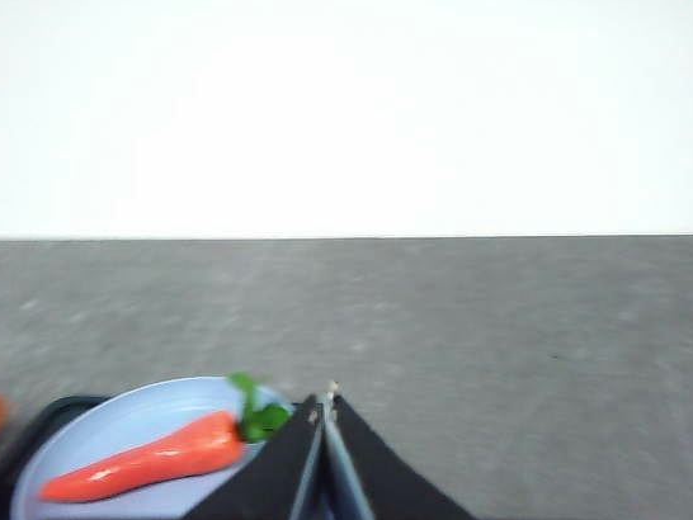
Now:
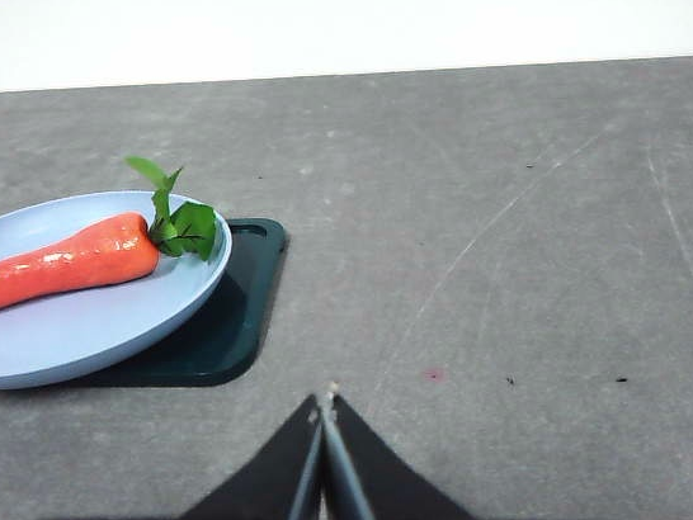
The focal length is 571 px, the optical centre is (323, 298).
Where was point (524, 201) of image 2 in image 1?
[551, 396]
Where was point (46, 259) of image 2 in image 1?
[152, 455]
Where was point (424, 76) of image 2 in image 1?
[458, 244]
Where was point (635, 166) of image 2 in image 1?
[649, 363]
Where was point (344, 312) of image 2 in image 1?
hidden
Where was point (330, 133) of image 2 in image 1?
[378, 305]
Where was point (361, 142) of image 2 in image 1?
[405, 318]
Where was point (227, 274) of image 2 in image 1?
hidden
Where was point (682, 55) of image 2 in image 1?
[692, 231]
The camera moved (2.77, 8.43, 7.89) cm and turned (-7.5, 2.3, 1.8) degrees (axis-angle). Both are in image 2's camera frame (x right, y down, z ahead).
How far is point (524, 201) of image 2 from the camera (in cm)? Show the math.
In image 1: (551, 396)
Lens distortion: small
With the camera's turn undone = (551, 396) rotated by (7.5, -2.3, -1.8) degrees = (524, 313)
Disparity in y = 313 − 201 = 112 px
Pixels from centre = 313 − 298 = 15 px
Depth = (focal length × move down − pixels from centre × move ahead) / disparity = (571 × 8.43 − 15 × 7.89) / 112 = (4813.53 − 118.35) / 112 = 4695.18 / 112 = 41.9 cm
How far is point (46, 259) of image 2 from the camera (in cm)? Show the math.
In image 1: (152, 455)
Lens distortion: small
With the camera's turn undone = (152, 455) rotated by (7.5, -2.3, -1.8) degrees = (136, 384)
Disparity in y = 384 − 259 = 125 px
Pixels from centre = 384 − 298 = 86 px
Depth = (focal length × move down − pixels from centre × move ahead) / disparity = (571 × 8.43 − 86 × 7.89) / 125 = (4813.53 − 678.54) / 125 = 4134.99 / 125 = 33.1 cm
